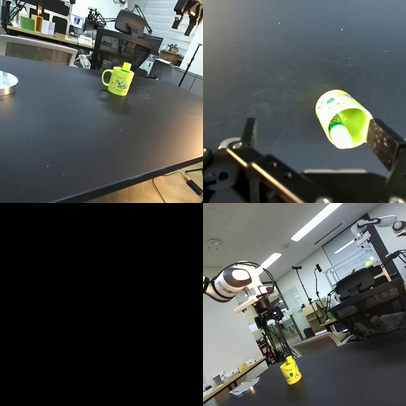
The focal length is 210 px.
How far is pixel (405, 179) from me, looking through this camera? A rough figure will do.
0.09 meters
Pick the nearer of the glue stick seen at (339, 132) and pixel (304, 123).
the glue stick seen at (339, 132)
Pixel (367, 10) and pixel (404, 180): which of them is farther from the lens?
pixel (367, 10)
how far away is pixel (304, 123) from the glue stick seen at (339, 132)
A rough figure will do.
0.12 meters
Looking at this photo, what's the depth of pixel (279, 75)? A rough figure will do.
0.43 meters
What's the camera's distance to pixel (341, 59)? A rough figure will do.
0.44 meters
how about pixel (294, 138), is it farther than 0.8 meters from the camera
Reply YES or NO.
NO
